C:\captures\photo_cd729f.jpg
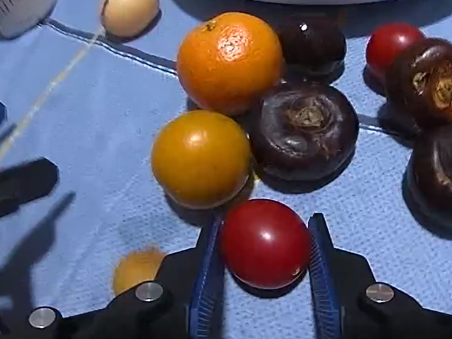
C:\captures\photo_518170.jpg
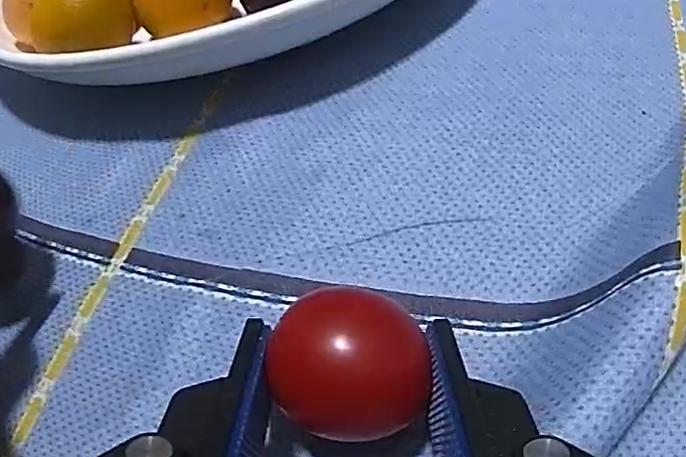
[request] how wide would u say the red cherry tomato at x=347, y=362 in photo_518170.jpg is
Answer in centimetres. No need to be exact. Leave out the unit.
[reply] 3
